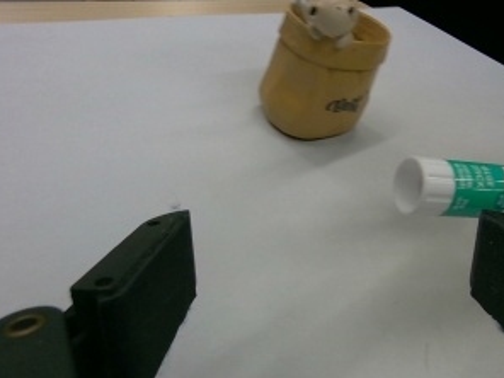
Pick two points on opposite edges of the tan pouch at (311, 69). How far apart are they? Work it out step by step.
Real size ≈ 7.3 cm
Endpoints: (273, 56), (370, 89)
Apparent size = √((370 - 273)² + (89 - 56)²) = 102 px
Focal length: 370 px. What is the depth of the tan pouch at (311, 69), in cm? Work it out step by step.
Depth = focal length × real size / apparent size = 370 × 7.3 / 102 = 26.5 cm
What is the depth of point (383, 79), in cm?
40.1
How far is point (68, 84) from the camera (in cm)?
26.3
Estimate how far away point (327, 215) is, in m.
0.23
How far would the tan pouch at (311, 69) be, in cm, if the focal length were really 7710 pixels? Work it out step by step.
Depth = focal length × real size / apparent size = 7710 × 7.3 / 102 = 551.8 cm
